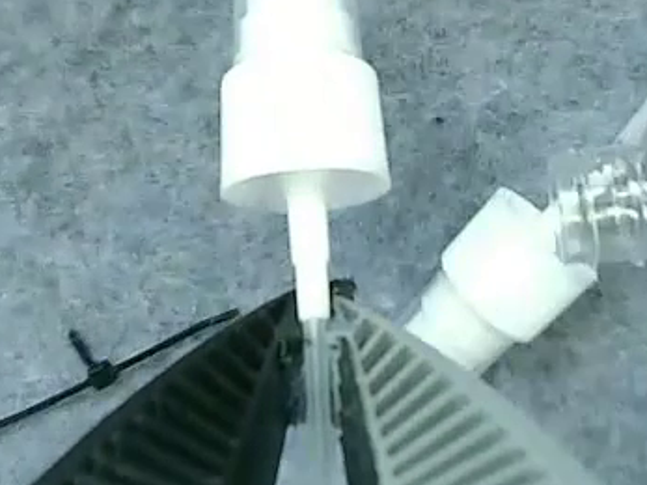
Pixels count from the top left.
- viewer distance to the surface at (265, 379) (centimeters): 11.4
- the surface at (36, 282) range from camera (centimeters): 18.3
- distance camera to the surface at (151, 286) (centimeters): 17.8
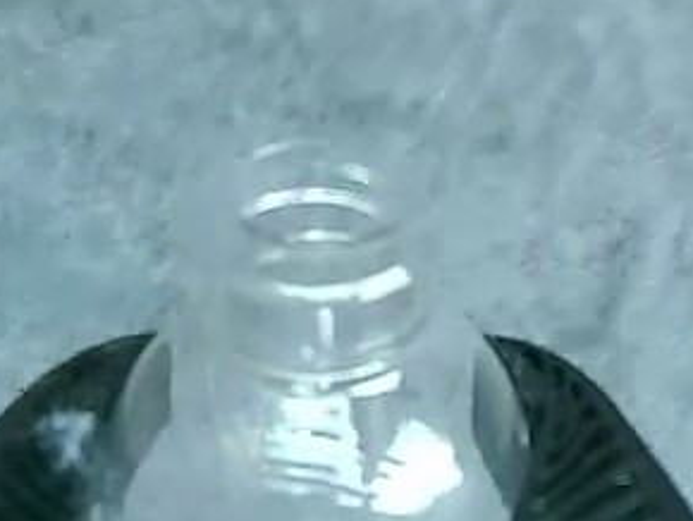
- viewer distance to the surface at (584, 187) (centimeters): 22.3
- the surface at (211, 182) range from camera (centimeters): 21.5
- distance camera to the surface at (118, 464) (centimeters): 10.8
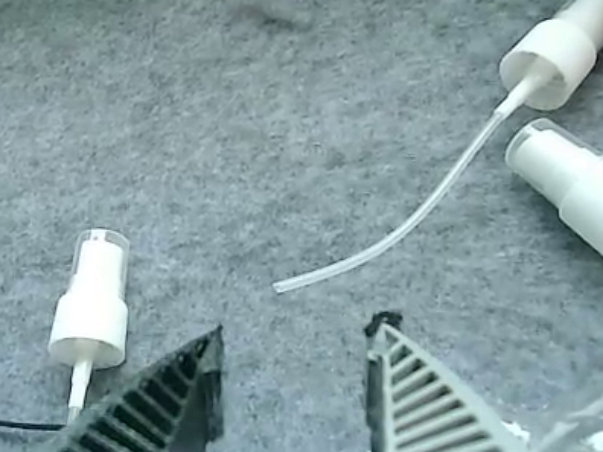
- viewer distance to the surface at (469, 198) (centimeters): 21.6
- the surface at (233, 442) range from camera (centimeters): 19.1
- distance camera to the surface at (127, 3) (centimeters): 30.5
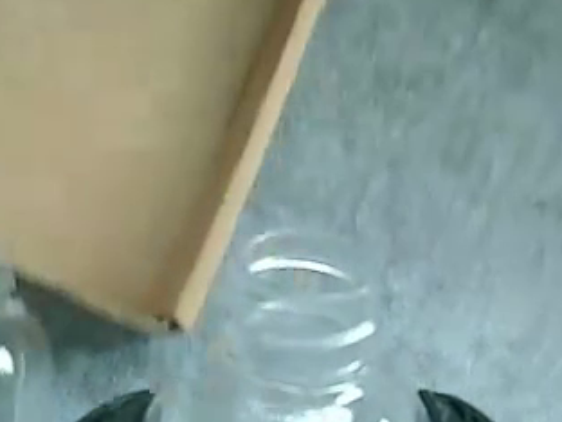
- viewer distance to the surface at (312, 253) (centimeters): 26.8
- the surface at (438, 152) range from camera (centimeters): 29.0
- distance camera to the surface at (543, 406) (centimeters): 28.3
